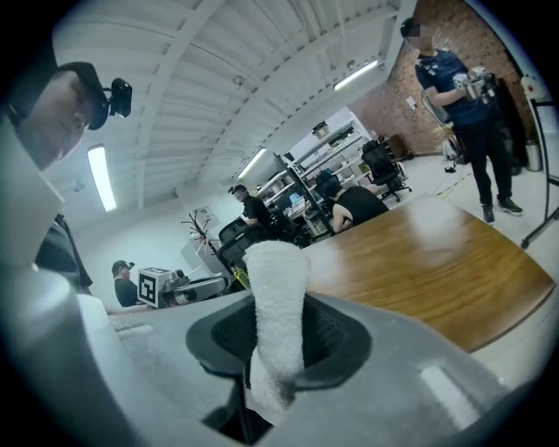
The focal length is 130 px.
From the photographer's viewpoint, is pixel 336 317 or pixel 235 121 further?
pixel 235 121

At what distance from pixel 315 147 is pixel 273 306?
3527 millimetres

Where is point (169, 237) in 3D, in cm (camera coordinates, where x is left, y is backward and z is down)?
(219.5, -216.1, 26.9)

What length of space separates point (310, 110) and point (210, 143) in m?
2.577

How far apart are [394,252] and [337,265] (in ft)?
0.647

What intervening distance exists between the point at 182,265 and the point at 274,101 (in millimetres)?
3669

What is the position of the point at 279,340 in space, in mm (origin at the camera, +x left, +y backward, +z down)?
(0, -76, 84)

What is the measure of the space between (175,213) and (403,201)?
4.408m

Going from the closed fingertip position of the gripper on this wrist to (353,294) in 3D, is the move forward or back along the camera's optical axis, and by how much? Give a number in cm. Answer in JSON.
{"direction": "forward", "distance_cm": 18.7}

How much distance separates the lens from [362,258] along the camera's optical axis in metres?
0.390

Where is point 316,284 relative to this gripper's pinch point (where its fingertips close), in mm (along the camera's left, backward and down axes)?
(-133, -324, 160)

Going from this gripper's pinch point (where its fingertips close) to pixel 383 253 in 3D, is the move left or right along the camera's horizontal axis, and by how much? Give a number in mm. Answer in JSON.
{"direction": "right", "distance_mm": 323}

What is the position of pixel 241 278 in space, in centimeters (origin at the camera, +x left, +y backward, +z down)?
(20.6, -65.2, 29.3)

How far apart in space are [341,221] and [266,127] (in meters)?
2.904

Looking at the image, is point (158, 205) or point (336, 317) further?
point (158, 205)

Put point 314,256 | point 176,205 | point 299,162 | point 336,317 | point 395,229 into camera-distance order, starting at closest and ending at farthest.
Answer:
point 336,317 < point 395,229 < point 314,256 < point 176,205 < point 299,162

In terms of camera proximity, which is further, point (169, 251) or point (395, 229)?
point (169, 251)

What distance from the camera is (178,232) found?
7.602ft

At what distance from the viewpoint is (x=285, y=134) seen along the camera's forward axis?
3.244 metres

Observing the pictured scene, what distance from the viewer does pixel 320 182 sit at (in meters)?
2.463

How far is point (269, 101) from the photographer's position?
2.004 meters

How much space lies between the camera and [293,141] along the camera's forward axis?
3565mm

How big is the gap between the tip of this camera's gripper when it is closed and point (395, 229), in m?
0.507

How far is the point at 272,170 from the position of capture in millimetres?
4315

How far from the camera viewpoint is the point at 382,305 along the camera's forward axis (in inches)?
8.44

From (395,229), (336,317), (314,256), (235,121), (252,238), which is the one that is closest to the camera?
(336,317)

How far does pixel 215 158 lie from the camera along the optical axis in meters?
2.438
